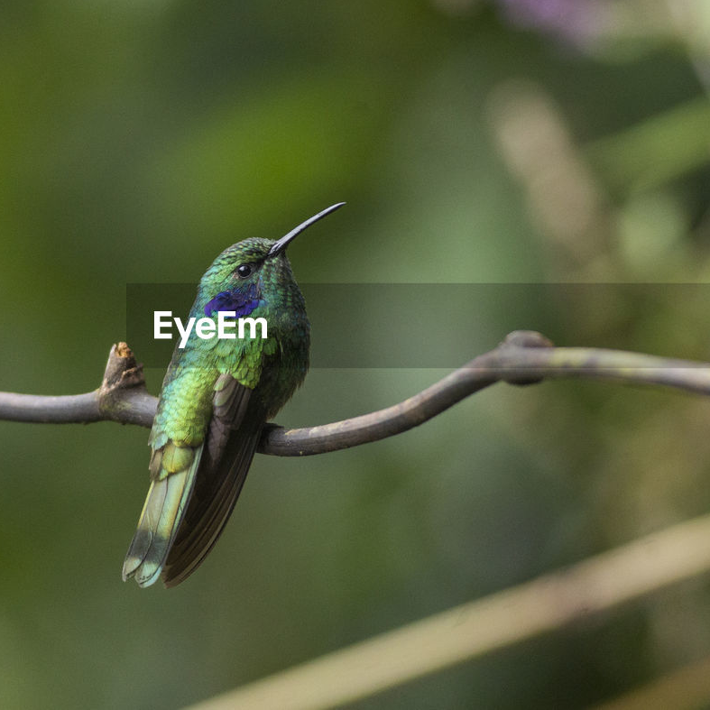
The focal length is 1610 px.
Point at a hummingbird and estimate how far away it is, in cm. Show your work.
Pixel: (220, 408)
Edges: (151, 585), (337, 203)
Size in pixels = sqrt((337 - 151)**2 + (585 - 203)**2) = 425 px
Actual size ~ 9.4 cm
Distance from the camera = focal length * actual size / size in pixels = 1610 * 9.4 / 425 = 35.6 cm
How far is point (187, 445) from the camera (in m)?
0.349
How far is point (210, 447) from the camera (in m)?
0.347
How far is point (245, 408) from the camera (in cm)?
35.6
